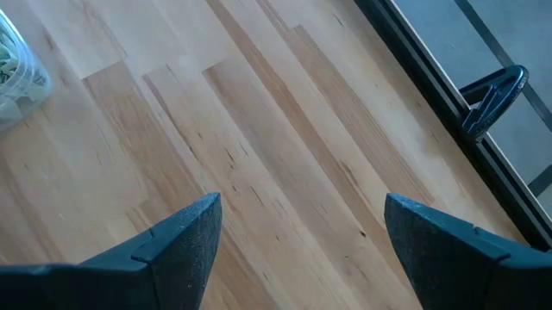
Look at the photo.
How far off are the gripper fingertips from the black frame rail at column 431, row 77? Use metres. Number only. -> 0.245
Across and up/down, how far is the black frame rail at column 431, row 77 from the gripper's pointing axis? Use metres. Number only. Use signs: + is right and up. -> [0.142, 0.031]
